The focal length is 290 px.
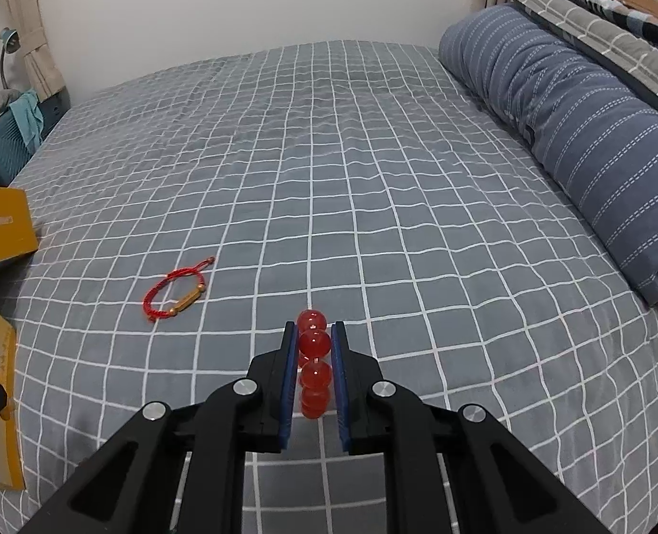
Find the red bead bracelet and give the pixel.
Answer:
[313,354]

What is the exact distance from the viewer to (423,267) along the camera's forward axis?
282 millimetres

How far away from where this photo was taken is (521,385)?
198mm

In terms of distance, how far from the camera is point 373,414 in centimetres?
6.9

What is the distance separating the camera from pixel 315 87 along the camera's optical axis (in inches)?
24.76

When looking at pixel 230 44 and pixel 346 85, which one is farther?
pixel 230 44

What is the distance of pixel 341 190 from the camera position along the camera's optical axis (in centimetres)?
37.3

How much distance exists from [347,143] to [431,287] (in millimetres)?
301

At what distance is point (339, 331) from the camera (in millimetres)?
114

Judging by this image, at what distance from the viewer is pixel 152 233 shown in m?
0.330

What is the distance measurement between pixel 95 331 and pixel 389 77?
82.0cm

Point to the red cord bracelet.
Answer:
[176,293]

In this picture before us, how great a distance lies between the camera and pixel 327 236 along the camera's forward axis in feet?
1.038

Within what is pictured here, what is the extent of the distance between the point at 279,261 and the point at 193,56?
0.980 meters

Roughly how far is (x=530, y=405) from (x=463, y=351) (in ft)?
0.274

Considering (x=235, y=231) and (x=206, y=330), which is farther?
(x=235, y=231)

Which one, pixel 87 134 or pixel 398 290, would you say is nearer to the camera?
pixel 398 290

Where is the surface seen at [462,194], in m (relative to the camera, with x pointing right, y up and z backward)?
(0.182, 0.097, -0.362)

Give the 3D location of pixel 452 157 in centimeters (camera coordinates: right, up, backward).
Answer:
(20.4, 17.8, -42.9)
